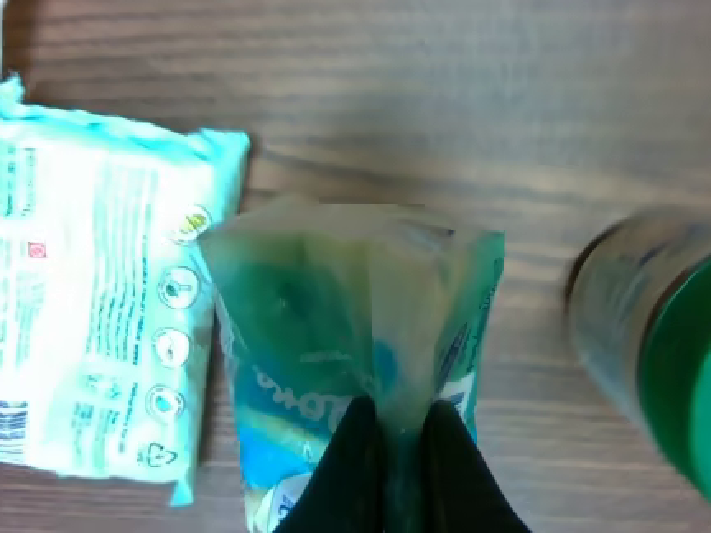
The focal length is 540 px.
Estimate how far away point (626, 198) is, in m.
0.186
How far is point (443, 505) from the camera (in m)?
0.060
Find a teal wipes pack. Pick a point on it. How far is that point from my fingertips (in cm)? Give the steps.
Where the fingertips would meet: pixel (418, 430), depth ≈ 9.5 cm
Teal wipes pack: pixel (101, 188), depth ≈ 15.0 cm
Forward = object depth − fingertip depth = 15.0 − 9.5 = 5.5 cm
Right of the fingertips ≈ -9.0 cm
Down from the fingertips ≈ -4.8 cm
Distance = √(forward² + right² + down²) = √(5.5² + (-9.0)² + (-4.8)²) = 11.6 cm
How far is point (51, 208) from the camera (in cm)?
15.1
